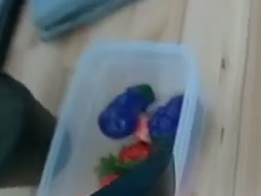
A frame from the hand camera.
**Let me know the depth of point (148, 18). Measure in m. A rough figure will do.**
Roughly 0.50 m.

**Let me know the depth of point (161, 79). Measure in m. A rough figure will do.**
Roughly 0.45 m.

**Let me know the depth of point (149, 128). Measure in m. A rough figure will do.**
Roughly 0.39 m.

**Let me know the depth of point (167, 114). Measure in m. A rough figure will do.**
Roughly 0.38 m.

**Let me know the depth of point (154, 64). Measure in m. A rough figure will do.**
Roughly 0.47 m.

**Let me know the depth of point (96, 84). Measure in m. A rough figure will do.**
Roughly 0.41 m.

